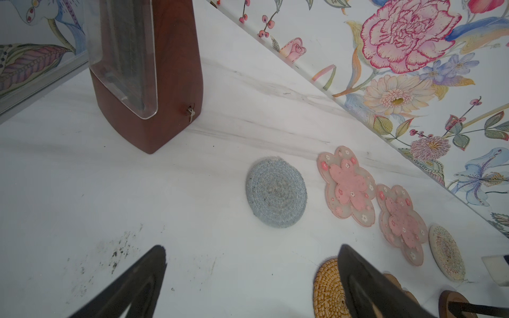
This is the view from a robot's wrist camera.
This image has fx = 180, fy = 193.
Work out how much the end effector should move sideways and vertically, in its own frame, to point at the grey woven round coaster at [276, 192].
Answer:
4.2 centimeters to the right and 9.0 centimeters down.
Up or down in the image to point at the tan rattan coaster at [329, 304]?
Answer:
Down.
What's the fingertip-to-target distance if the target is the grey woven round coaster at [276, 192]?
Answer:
19.4 centimeters.
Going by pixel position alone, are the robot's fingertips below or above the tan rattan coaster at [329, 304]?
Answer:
Above.
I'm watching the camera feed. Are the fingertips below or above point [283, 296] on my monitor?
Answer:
Above.
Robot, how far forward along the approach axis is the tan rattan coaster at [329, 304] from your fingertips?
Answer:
7.5 centimeters.
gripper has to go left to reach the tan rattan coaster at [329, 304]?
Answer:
No.
